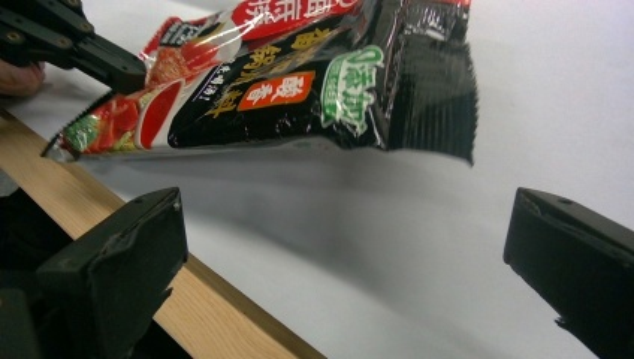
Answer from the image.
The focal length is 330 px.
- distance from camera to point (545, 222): 8 centimetres
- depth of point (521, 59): 24 centimetres
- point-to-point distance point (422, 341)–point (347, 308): 3 centimetres
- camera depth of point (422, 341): 14 centimetres
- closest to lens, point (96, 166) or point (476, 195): point (476, 195)
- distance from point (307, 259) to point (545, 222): 11 centimetres
